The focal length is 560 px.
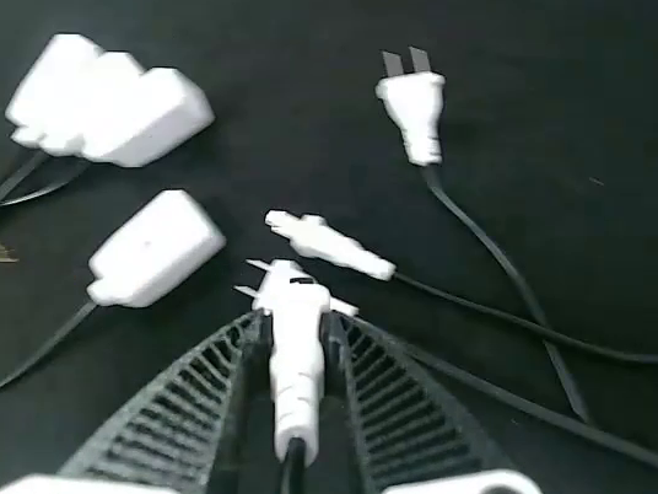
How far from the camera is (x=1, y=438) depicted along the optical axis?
249 mm

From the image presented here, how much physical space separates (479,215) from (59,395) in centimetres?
19.7

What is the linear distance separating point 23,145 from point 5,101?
31 millimetres

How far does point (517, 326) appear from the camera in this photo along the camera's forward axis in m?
0.216

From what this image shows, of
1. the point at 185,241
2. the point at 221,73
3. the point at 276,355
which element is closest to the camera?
the point at 276,355

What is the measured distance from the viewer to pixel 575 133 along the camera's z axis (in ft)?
0.747

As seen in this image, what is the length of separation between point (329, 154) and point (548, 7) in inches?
4.49

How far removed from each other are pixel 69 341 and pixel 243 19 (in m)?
0.173

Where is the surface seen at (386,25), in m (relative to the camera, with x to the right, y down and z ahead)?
(0.026, -0.103, 0.256)

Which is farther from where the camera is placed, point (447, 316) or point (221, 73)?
point (221, 73)

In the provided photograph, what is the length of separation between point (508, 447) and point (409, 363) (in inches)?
4.93

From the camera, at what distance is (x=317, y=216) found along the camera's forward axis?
23.7cm

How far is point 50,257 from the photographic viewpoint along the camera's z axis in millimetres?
264

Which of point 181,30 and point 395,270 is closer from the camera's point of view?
point 395,270

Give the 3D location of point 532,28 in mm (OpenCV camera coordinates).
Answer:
(88, -95, 241)

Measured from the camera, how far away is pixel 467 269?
0.736ft

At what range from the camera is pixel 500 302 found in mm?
219

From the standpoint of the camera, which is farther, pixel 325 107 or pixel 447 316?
pixel 325 107

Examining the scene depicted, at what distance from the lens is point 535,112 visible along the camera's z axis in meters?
0.233

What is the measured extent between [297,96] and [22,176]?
0.144 m

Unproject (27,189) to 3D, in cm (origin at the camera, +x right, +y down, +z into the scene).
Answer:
(-14.9, -2.8, 27.5)

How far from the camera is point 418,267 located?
228 mm

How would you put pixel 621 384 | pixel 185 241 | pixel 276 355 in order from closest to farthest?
1. pixel 276 355
2. pixel 621 384
3. pixel 185 241
